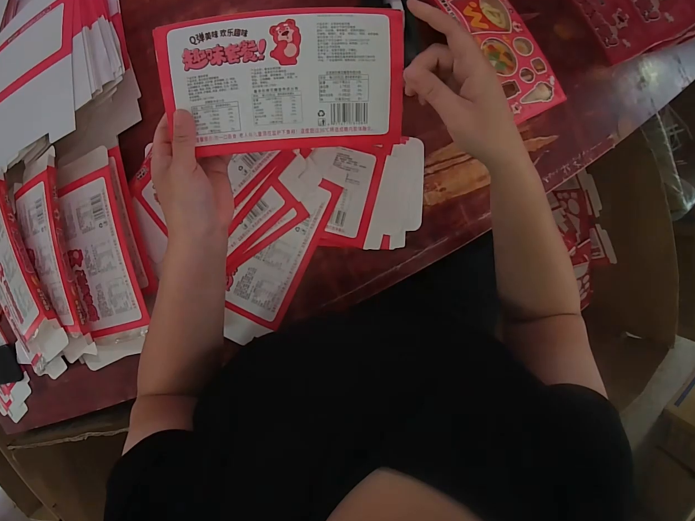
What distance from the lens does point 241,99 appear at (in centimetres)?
25.0

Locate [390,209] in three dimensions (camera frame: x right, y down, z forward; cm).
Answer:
(5.3, -6.3, 42.0)

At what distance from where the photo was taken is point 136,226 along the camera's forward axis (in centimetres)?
38.4

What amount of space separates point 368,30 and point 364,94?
0.06m

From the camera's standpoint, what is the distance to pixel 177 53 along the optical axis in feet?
0.70

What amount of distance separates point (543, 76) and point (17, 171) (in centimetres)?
76.8

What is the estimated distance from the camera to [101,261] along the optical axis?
342mm

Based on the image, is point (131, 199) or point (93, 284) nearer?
point (93, 284)

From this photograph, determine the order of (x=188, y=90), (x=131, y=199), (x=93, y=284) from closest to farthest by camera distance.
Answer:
(x=188, y=90) < (x=93, y=284) < (x=131, y=199)

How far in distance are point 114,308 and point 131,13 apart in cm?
46.6

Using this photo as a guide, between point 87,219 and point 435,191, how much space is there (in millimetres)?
450

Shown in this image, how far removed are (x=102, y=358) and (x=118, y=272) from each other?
0.20 metres

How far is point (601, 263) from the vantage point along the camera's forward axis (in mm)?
908

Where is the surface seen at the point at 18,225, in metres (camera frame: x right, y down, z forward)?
(-0.458, -0.033, 0.310)

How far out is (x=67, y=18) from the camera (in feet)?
0.85

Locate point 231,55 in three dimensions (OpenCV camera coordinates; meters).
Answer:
(-0.091, -0.163, 0.226)

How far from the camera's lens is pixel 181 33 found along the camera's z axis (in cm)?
20.5

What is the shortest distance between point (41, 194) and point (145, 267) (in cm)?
17.4

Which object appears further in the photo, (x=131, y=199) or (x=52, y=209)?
(x=131, y=199)

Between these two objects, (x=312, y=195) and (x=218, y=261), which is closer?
(x=218, y=261)

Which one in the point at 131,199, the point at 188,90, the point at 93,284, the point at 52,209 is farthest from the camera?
the point at 131,199

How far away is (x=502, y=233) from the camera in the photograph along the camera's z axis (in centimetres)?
31.3

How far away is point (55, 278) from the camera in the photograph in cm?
30.5
